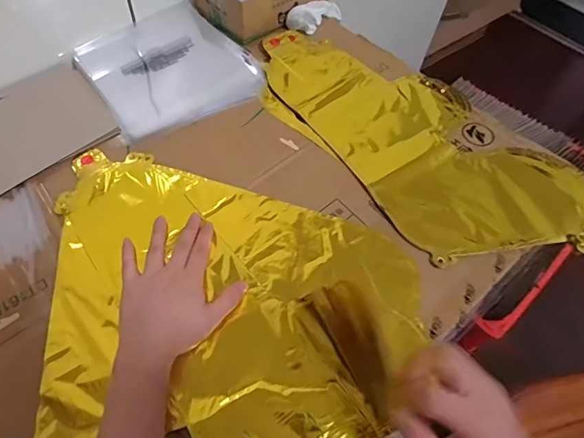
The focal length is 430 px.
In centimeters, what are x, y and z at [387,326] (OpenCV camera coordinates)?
(8.7, 10.0, 43.1)

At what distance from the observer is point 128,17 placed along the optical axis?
0.602 metres

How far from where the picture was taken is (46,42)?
0.542m

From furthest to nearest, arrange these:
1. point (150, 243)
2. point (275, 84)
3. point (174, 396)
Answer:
point (275, 84) > point (150, 243) > point (174, 396)

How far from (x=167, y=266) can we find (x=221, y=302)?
66 mm

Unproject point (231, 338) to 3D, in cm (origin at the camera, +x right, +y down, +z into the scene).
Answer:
(-5.9, 11.1, 40.8)

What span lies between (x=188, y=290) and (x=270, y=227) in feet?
0.375

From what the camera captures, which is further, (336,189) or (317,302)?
(336,189)

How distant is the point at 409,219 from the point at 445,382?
8.10 inches

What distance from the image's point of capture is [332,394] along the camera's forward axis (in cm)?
39.1

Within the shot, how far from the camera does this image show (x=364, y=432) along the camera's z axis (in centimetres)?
37.8

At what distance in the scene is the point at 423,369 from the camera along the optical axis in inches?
12.23

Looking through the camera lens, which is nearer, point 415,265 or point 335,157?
point 415,265

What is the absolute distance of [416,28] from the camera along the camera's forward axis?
1402mm

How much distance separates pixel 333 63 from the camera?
61.1cm

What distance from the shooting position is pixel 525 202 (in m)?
0.510

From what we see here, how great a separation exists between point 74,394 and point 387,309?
29.7cm

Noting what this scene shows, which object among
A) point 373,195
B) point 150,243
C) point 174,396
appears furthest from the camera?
point 373,195

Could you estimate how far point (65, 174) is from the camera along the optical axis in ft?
1.566

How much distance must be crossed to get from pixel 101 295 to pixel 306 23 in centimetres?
49.0

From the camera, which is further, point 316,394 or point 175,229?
point 175,229

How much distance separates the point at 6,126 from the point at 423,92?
0.553m

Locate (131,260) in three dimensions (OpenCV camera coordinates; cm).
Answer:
(-16.7, 4.3, 43.0)
